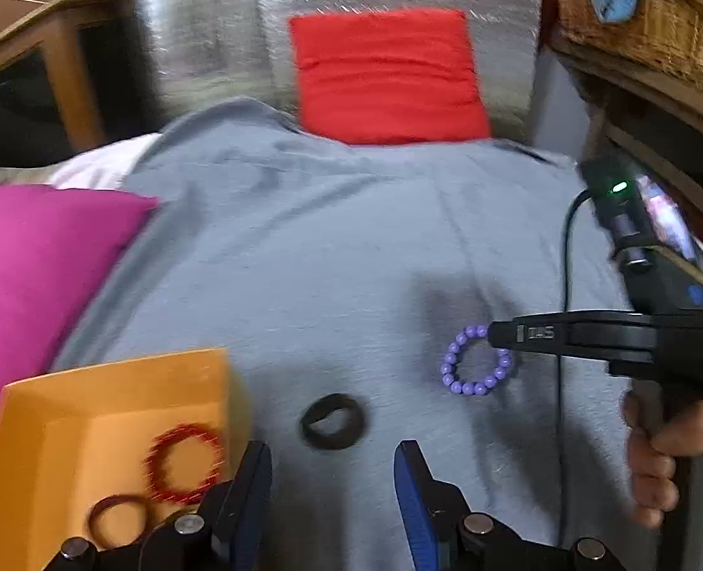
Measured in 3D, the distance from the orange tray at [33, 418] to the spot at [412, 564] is 308 millimeters.
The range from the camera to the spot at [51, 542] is 168 millimeters.
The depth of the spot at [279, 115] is 636 millimeters.
